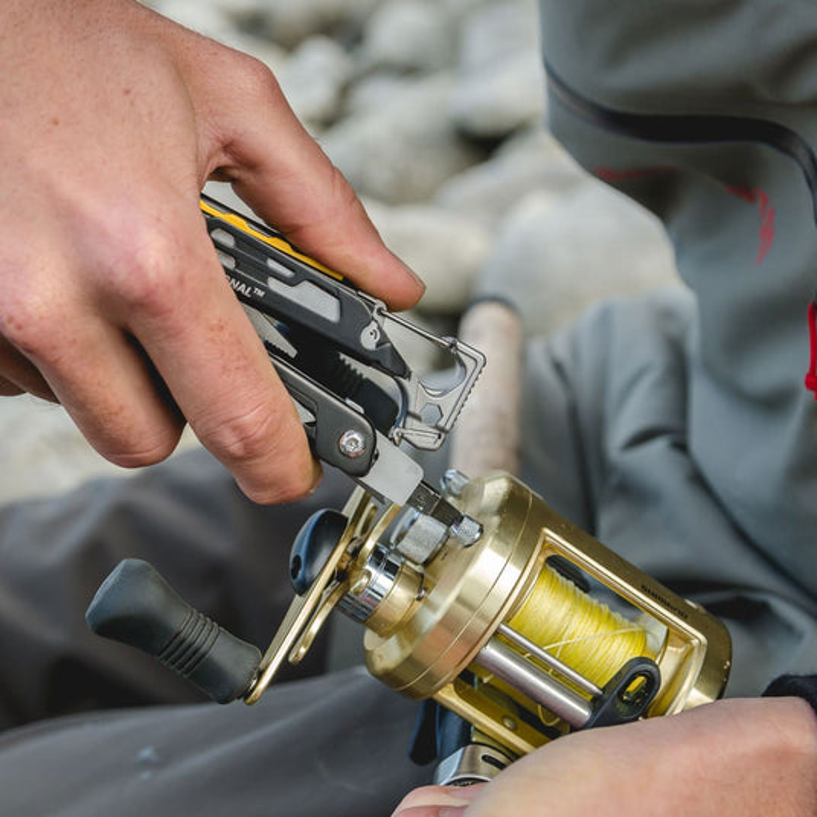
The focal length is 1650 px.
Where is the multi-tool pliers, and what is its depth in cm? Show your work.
Location: (345, 365)
Edges: (208, 197), (473, 532)
Size in the image = √((473 - 208)² + (532 - 197)²) = 427 px
True size ≈ 9.5 cm
Depth = focal length · true size / size in the image = 1650 · 9.5 / 427 = 36.7 cm
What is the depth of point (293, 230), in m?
0.376
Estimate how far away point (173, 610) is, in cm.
36.7
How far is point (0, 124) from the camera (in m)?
0.324
